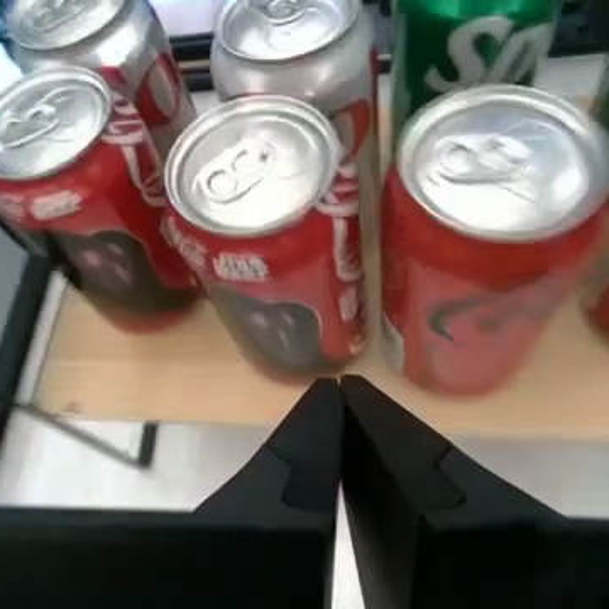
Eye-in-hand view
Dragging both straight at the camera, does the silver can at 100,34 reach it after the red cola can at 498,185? yes
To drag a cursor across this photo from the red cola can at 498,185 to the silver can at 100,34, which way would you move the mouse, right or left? left
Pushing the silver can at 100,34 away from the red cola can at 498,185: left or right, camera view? left
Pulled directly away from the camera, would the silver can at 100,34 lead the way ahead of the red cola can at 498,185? yes
